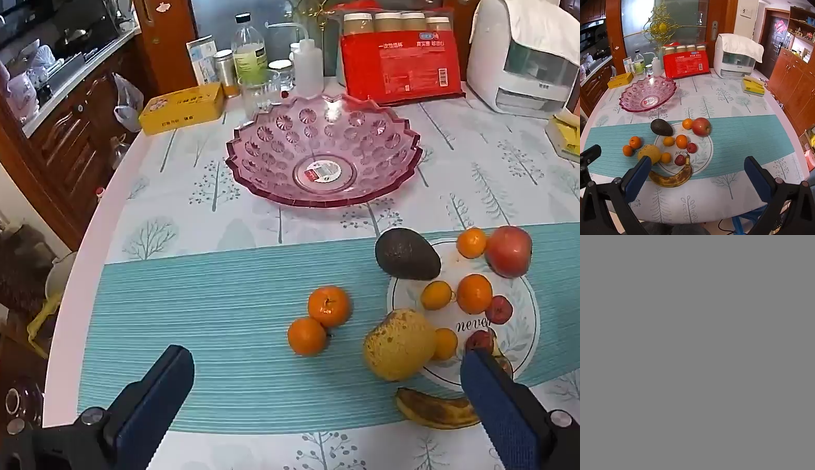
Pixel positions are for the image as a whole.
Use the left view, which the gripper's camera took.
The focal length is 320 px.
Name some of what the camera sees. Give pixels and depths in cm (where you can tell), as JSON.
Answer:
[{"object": "avocado", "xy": [406, 253], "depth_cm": 32.6}, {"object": "apple", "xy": [509, 251], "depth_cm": 30.9}, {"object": "yellow pear-like fruit", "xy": [399, 344], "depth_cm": 25.4}, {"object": "spotted banana", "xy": [434, 410], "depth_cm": 24.0}, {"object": "pink glass bowl", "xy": [268, 142]}]

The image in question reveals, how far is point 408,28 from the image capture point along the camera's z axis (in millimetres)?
518

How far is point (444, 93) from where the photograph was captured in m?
0.59

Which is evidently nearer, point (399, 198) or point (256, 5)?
point (399, 198)

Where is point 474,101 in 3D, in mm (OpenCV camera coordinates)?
(426, -331, 617)

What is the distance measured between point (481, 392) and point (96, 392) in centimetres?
41.1

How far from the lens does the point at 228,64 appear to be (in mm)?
639

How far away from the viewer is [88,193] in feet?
4.48

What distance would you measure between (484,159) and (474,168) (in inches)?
1.80

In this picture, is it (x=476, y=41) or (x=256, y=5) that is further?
(x=256, y=5)

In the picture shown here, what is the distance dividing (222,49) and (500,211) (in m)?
0.70

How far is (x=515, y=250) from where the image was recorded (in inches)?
12.01

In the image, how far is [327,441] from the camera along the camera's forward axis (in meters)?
0.26

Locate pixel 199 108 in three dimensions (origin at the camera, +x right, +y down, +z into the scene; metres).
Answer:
(-0.194, -0.268, 0.617)

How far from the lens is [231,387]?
0.30 metres

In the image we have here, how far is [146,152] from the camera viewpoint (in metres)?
0.60

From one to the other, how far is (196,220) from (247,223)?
82mm

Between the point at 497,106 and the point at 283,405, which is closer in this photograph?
the point at 283,405
